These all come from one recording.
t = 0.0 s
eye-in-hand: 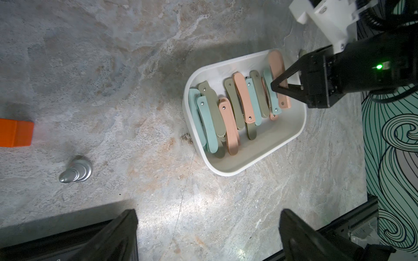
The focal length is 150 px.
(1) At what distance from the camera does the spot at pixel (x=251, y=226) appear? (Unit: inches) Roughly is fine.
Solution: ~13 in
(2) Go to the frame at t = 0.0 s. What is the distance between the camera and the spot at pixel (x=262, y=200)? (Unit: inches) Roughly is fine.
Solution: ~13 in
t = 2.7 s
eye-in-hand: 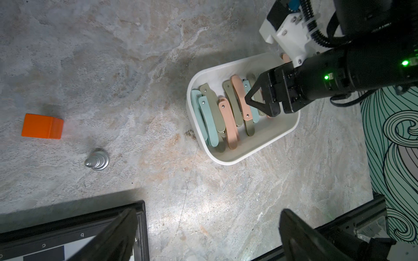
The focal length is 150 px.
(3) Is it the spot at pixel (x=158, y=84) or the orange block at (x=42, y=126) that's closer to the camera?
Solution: The orange block at (x=42, y=126)
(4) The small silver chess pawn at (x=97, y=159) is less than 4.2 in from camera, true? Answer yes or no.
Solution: No
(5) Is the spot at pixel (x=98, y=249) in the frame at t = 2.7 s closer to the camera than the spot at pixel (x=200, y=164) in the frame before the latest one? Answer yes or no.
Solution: Yes
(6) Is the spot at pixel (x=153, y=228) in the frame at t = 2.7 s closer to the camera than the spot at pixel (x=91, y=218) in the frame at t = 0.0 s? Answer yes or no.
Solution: No
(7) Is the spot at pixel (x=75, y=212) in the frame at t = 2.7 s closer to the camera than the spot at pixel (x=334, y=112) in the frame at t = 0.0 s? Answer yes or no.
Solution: Yes
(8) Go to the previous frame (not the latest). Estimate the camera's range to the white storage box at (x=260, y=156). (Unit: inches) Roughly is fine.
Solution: ~10 in
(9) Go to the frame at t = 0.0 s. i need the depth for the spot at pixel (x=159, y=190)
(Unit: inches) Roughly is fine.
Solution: ~10 in
